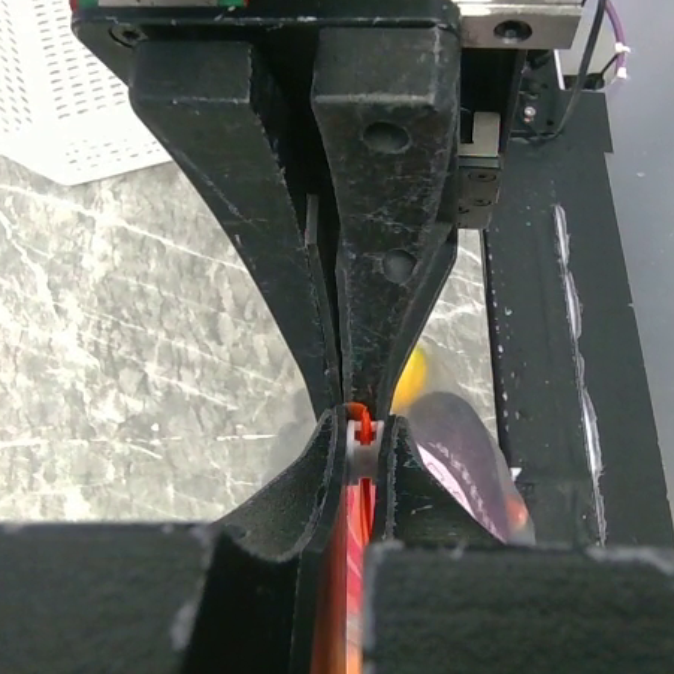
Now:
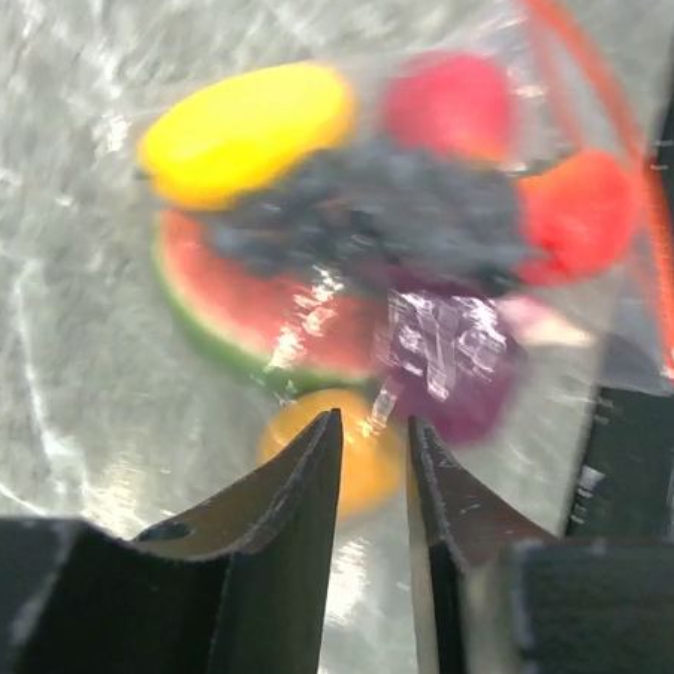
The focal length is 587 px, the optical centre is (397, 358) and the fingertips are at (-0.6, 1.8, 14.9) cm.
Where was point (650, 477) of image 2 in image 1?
[561, 454]
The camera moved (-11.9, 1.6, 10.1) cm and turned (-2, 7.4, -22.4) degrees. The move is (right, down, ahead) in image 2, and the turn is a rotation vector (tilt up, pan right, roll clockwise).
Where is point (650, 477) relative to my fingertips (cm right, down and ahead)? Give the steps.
Same point in image 1: (561, 454)
Lens distortion: small
Without the rotation = (561, 454) rotated by (2, -7.4, 22.4) degrees = (440, 471)
Disparity in x = 440 − 650 = -210 px
Pixels from centre = 440 − 397 = 43 px
Depth = (focal length × move right − pixels from centre × move ahead) ÷ disparity = (587 × (-11.9) − 43 × 10.1) ÷ (-210) = (-6985.3 − 434.3) ÷ (-210) = -7419.6 ÷ (-210) = 35.3 cm
Right of the camera ≈ 15.4 cm
Down from the camera ≈ 7.2 cm
Offset = (right, down, depth) − fingertips = (15.4, 7.2, 35.3) − (-0.6, 1.8, 14.9) = (16.0, 5.4, 20.4) cm
Between the fingers? no
